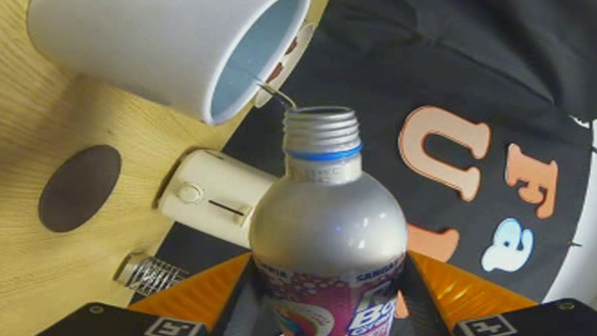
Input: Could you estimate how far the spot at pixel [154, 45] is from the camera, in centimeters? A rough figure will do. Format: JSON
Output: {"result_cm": 9}
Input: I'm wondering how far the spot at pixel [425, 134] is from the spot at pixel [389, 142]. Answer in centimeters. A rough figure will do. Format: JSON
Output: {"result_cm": 11}
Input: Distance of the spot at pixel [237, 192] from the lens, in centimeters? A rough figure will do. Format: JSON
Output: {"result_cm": 50}
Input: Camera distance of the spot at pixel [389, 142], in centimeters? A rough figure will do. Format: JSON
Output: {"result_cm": 83}
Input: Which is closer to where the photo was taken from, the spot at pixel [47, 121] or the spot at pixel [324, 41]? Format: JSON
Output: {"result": "spot at pixel [47, 121]"}
